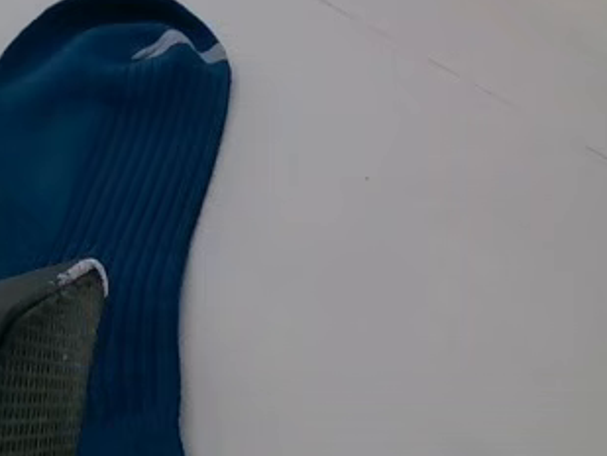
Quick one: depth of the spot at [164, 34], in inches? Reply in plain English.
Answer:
The camera sees the spot at [164, 34] at a depth of 10.7 in.
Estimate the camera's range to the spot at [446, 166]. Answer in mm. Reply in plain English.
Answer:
The estimated depth of the spot at [446, 166] from the camera is 253 mm.
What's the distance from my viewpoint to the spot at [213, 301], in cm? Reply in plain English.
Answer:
The z-distance from the camera to the spot at [213, 301] is 20.2 cm.
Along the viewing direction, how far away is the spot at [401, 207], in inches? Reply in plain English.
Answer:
The spot at [401, 207] is at a depth of 9.3 in.
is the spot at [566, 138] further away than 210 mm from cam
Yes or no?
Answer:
yes
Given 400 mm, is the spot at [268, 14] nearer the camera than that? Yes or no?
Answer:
yes
